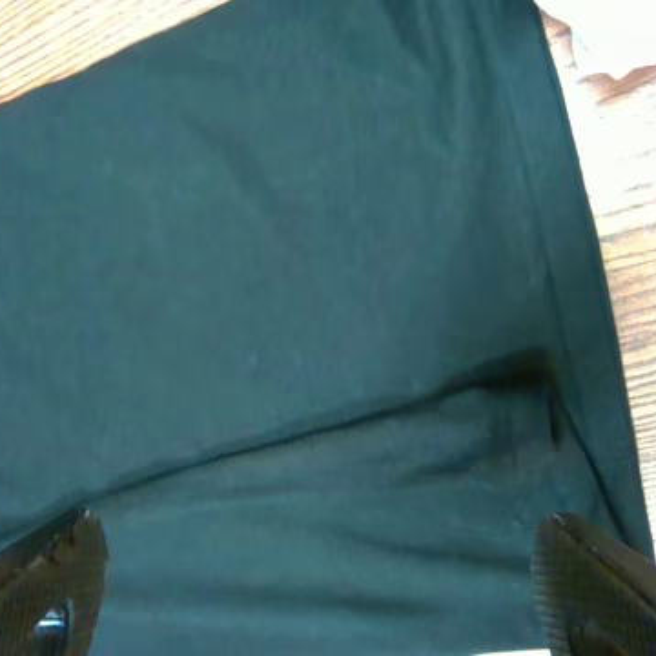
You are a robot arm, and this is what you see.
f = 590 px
- Which way should the end effector shift to line up with the cloth at (190,299), left or right?
= left
- If the hand keeps moving straight where it points, how far until the fingertips are level with the cloth at (190,299) (mm)? Leave out the unit.
= 207
